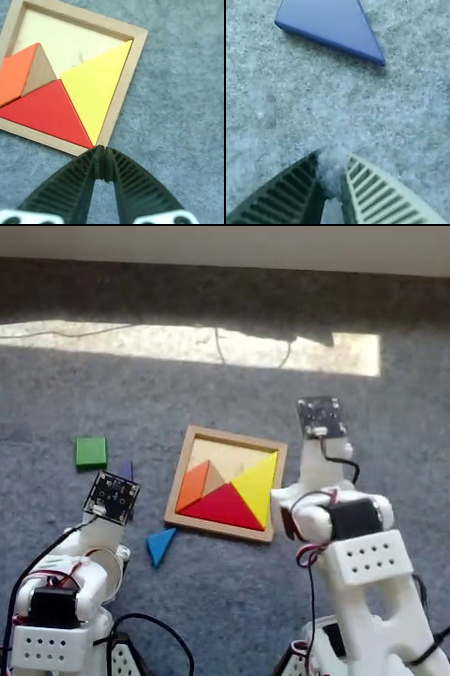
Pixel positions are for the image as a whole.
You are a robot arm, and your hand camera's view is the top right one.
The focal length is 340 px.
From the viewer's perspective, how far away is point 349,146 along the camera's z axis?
13.4 cm

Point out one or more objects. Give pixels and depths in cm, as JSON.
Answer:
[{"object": "dark blue triangle", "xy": [328, 0], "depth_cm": 13.1}]

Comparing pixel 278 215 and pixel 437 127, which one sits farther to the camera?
pixel 437 127

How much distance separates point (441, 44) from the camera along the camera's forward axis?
13.0cm

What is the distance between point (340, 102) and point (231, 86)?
0.154ft

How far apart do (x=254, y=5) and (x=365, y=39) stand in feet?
0.171

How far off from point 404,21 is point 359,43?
21mm

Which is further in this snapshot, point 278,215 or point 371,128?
point 371,128

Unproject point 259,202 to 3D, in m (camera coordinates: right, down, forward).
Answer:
(-0.022, 0.026, 0.099)

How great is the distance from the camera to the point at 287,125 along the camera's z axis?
0.456 ft

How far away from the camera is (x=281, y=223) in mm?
94

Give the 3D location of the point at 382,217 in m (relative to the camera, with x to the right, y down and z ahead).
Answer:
(0.012, 0.028, 0.092)

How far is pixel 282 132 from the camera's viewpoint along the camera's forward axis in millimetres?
139

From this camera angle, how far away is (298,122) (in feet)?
0.454

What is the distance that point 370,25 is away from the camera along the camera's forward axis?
128 mm

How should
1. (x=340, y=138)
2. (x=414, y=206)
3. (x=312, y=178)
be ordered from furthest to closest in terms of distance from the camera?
1. (x=340, y=138)
2. (x=312, y=178)
3. (x=414, y=206)

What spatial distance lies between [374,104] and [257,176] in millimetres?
55

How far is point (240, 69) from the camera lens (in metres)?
0.145
